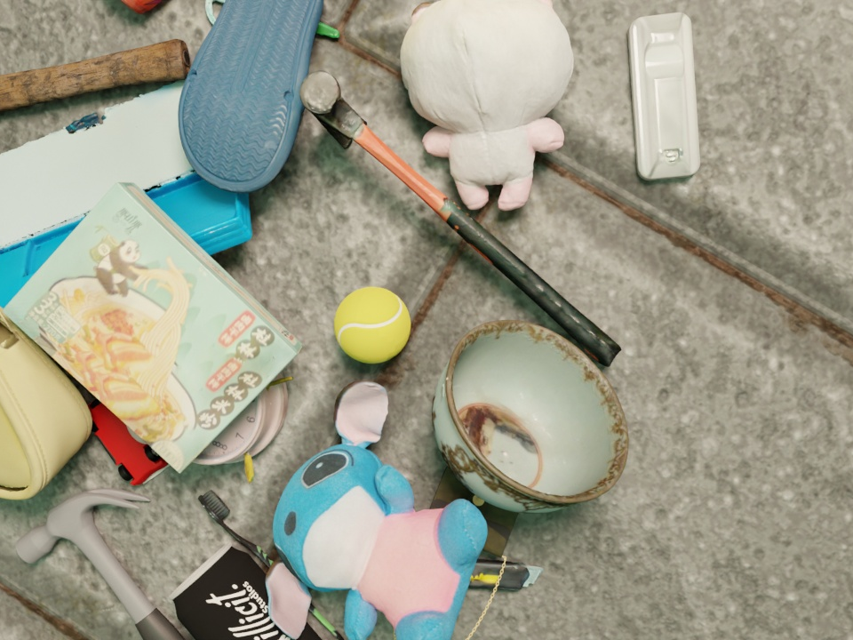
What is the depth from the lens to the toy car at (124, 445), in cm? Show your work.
Edges: (90, 406), (161, 472)
Actual span across the line of sight ≈ 8.9 cm
Span in the image = sqrt((161 - 90)^2 + (472 - 406)^2) = 97 px
Focal length ≈ 820 px
Distance = focal length * actual span / span in the image = 820 * 8.9 / 97 = 75.2 cm
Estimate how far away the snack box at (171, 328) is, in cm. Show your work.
Edges: (67, 237), (245, 409)
Actual span across the line of sight ≈ 20.0 cm
Span in the image = sqrt((245 - 67)^2 + (409 - 237)^2) = 248 px
Distance = focal length * actual span / span in the image = 820 * 20.0 / 248 = 66.1 cm
